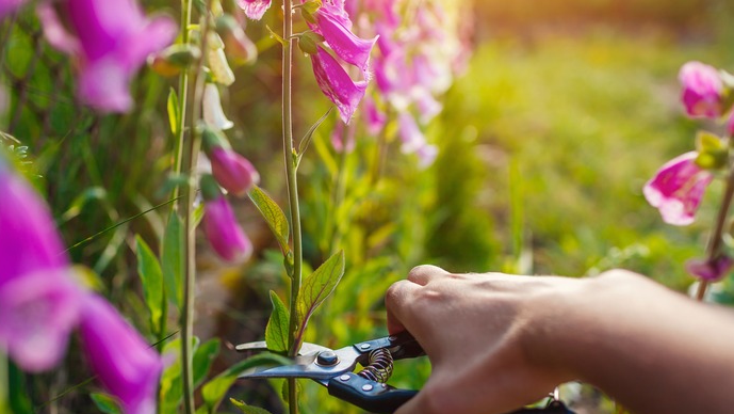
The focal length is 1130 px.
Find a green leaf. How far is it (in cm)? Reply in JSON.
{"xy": [151, 285], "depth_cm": 77.5}
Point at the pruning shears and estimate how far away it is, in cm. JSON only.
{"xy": [392, 399], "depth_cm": 62.8}
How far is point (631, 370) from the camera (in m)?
0.534
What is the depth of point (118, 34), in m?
0.466
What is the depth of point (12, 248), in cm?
45.5
